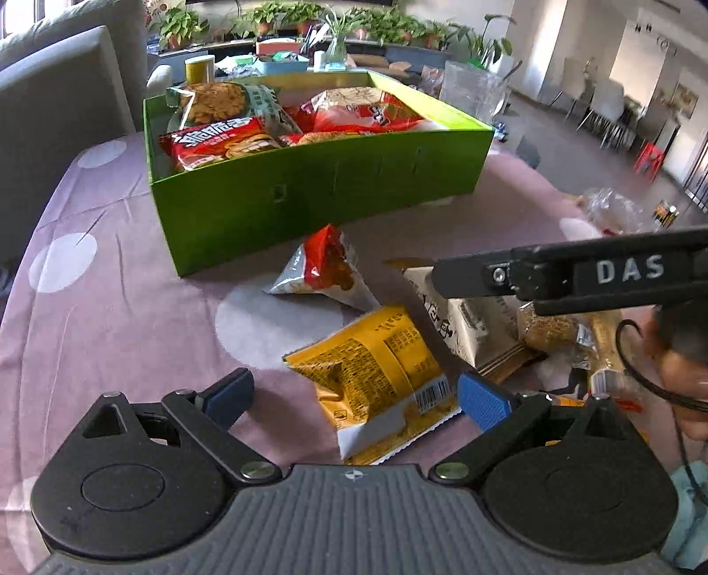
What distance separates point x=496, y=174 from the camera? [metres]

It's 0.349 m away.

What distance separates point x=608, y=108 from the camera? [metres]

The camera is 2.519 m from point x=608, y=108.

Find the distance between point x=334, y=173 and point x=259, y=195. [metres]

Estimated: 0.051 m.

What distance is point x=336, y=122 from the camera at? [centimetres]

27.9 cm, roughly.

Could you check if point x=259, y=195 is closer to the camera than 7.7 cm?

No.

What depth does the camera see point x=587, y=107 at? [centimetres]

I'd estimate 312.0 cm.

